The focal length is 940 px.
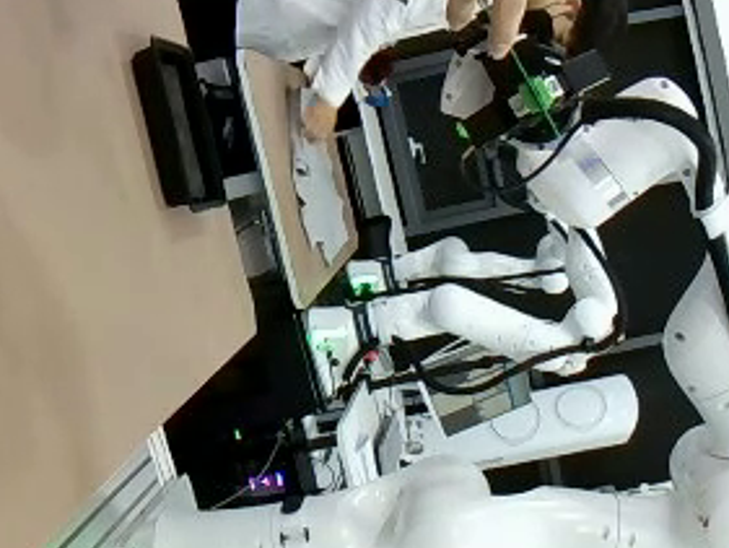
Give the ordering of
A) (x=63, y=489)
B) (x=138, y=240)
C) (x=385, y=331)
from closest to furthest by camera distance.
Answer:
1. (x=63, y=489)
2. (x=138, y=240)
3. (x=385, y=331)

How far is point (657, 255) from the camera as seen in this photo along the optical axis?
4926 mm

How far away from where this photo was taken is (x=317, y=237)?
2.446 meters

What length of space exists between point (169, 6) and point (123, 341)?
1.679 ft

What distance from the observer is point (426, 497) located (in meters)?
0.984

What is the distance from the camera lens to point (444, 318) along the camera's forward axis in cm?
213.7

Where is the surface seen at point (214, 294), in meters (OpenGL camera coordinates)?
(-0.170, -0.022, -1.052)

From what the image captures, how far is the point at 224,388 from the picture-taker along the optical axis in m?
2.152

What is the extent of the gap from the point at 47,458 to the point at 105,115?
36.5 cm

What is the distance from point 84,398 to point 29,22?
0.302m

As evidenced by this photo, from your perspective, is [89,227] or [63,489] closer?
[63,489]

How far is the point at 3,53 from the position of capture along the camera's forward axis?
65.2 centimetres

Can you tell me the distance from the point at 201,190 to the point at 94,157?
0.261 meters

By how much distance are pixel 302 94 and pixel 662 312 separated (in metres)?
3.213

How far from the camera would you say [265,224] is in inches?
89.40

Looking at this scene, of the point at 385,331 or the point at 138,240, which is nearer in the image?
the point at 138,240

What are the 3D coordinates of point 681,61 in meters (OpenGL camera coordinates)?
(1.643, 1.142, -4.676)

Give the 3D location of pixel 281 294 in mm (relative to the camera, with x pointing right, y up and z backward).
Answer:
(-190, -46, -2142)

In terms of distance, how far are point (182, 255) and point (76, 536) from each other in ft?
1.009

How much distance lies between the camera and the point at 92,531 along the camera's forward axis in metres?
0.920

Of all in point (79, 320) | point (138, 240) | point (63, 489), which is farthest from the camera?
point (138, 240)

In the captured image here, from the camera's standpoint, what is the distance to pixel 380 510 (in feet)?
3.426
